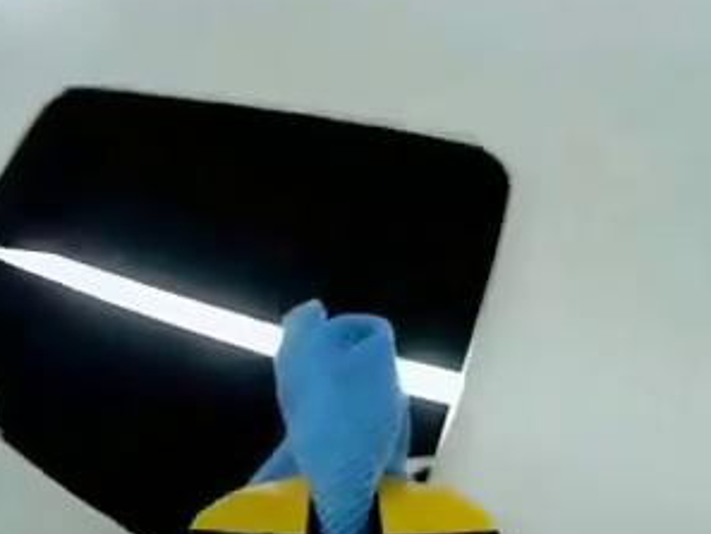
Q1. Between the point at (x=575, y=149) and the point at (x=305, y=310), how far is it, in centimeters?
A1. 11.7 centimeters.

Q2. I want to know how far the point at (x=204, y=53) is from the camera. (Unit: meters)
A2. 0.223 meters.

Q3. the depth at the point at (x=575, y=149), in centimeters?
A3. 17.3 centimeters.

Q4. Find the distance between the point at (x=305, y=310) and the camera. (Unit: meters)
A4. 0.132 meters.

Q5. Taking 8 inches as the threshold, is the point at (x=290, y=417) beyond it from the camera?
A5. No.

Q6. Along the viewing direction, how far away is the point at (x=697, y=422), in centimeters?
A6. 12.8 centimeters.

